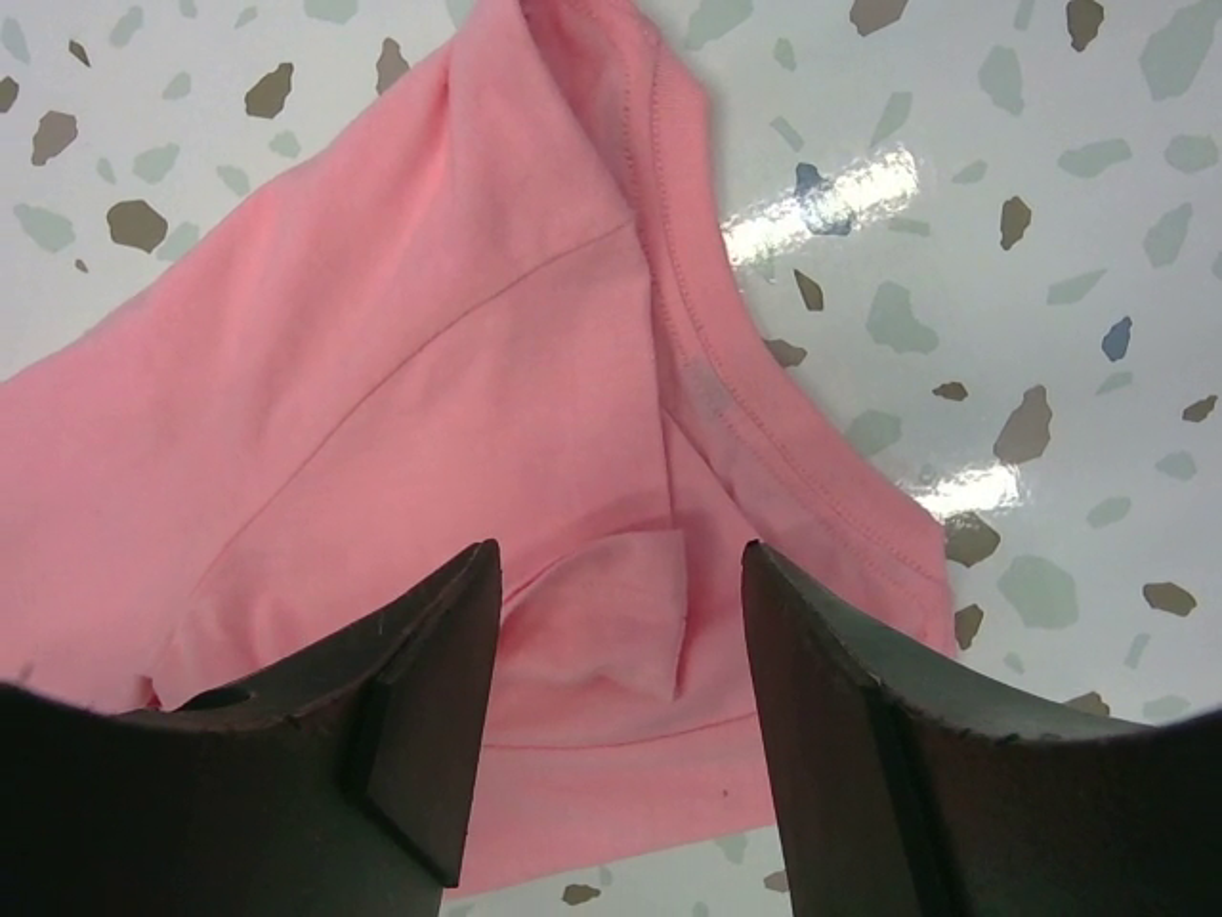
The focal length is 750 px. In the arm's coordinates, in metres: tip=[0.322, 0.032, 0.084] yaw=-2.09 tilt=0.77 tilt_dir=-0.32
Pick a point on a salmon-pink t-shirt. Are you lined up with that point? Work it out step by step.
Salmon-pink t-shirt: at (468, 329)
Where the gripper would land if it went straight down: (668, 501)
Error right in the image ≈ -0.055 m
Error up in the image ≈ 0.049 m
Image right, in the arm's axes = (cos(yaw), sin(yaw)) = (cos(-2.09), sin(-2.09)) = (-0.496, -0.868)
Image up, in the arm's axes = (-sin(yaw), cos(yaw)) = (0.868, -0.496)
Move = error right × image right + error up × image up = -0.055 × (-0.496, -0.868) + 0.049 × (0.868, -0.496) = (0.070, 0.023) m
New position = tip + move = (0.322, 0.032) + (0.070, 0.023) = (0.392, 0.055) m
Length of the move = √(0.070² + 0.023²) = 0.074 m
Lined up (within 0.02 m)? 0.074 ≥ 0.02, so no
